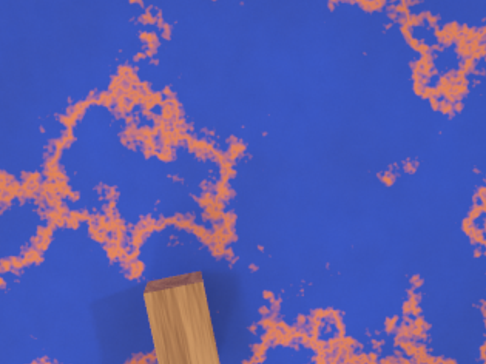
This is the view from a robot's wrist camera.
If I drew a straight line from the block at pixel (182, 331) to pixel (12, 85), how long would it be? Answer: about 5.3 inches
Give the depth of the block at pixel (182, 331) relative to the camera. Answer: about 10.7 inches
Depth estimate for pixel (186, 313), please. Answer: about 10.7 inches
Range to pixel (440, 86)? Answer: about 12.3 inches
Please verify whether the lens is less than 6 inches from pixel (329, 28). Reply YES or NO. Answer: NO
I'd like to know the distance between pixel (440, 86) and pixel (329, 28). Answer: about 2.2 inches
